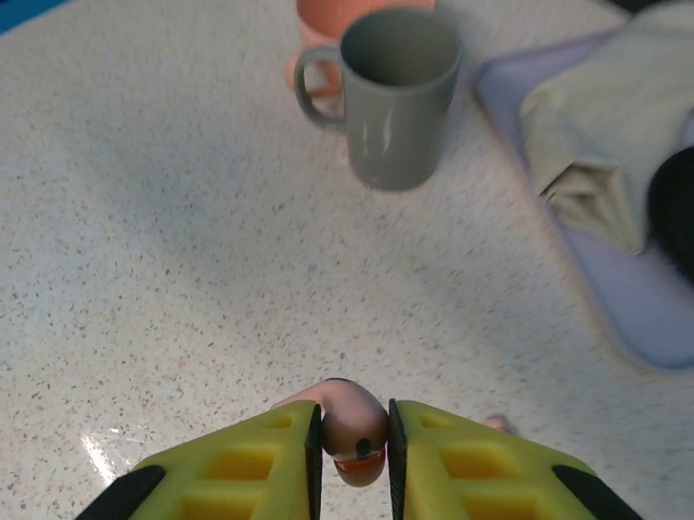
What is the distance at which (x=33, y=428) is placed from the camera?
11.49 inches

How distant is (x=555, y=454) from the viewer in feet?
0.215

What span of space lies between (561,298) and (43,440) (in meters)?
0.379

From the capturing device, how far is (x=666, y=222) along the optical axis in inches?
12.31

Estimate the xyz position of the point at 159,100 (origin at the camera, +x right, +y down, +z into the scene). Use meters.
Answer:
(-0.186, -0.162, 0.415)

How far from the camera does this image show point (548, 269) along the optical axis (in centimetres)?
32.2

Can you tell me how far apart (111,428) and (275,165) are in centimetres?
24.0

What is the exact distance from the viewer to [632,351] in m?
0.289

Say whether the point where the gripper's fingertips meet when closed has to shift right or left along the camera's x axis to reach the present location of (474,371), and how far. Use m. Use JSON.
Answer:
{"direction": "right", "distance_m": 0.086}

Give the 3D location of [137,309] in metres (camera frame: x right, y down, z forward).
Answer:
(-0.163, 0.035, 0.325)

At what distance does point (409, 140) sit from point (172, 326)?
221 mm

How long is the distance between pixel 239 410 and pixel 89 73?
1.267 ft

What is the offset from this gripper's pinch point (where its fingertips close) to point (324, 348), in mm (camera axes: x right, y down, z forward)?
(-19, 26, 213)

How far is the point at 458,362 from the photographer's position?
11.68 inches

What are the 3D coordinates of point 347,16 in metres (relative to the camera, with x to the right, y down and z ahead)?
(-0.001, -0.231, 0.393)

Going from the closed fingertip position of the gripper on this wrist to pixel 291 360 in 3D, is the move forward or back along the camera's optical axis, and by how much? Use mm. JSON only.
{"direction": "forward", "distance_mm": 210}

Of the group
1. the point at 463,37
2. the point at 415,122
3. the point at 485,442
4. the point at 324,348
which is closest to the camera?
the point at 485,442

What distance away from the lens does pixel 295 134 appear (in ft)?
1.275

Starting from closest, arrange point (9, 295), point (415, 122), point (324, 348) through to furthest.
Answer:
point (415, 122), point (324, 348), point (9, 295)

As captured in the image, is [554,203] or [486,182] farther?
[486,182]

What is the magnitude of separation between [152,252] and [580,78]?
37.9 cm

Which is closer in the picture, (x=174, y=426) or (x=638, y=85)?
(x=174, y=426)

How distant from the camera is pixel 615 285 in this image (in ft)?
1.021

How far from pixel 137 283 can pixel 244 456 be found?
30.5 centimetres

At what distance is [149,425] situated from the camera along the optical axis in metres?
0.289

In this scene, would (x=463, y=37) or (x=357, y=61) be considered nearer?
(x=357, y=61)

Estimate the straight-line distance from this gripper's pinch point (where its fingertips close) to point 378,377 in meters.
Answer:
0.208
